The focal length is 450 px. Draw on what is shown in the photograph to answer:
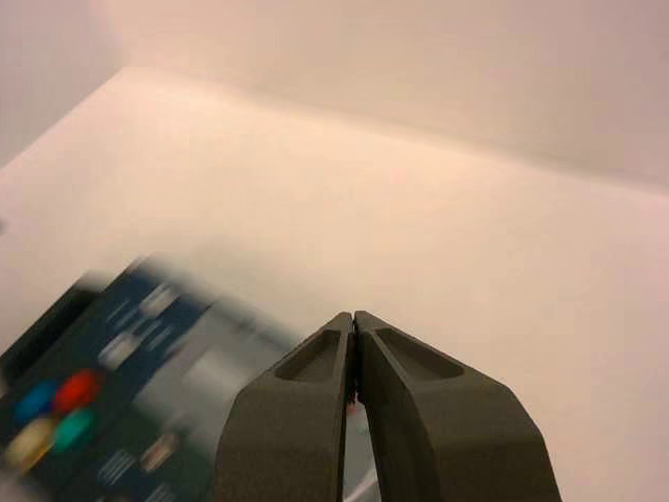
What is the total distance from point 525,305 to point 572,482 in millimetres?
168

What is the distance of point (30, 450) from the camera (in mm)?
366

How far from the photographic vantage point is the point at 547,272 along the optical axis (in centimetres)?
48.9

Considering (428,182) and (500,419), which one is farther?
(428,182)

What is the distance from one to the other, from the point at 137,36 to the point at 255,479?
0.852 m

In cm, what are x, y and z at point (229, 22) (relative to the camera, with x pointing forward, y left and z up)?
(62.9, 15.0, 32.7)

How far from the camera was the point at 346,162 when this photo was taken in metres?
0.625

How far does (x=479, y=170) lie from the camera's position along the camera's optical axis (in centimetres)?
58.6

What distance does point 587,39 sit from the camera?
433 millimetres

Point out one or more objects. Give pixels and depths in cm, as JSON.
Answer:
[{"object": "blurred box", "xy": [113, 403], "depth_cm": 38.3}]

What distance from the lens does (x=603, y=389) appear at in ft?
1.350

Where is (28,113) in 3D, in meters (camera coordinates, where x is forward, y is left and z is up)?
(0.720, 0.504, 0.227)

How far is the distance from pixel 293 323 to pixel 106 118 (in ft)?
1.753

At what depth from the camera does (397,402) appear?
3.45 inches

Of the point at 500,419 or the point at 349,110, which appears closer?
the point at 500,419

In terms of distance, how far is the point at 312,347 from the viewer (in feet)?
0.353

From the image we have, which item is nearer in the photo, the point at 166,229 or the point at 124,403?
the point at 124,403

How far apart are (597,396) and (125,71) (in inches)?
35.68
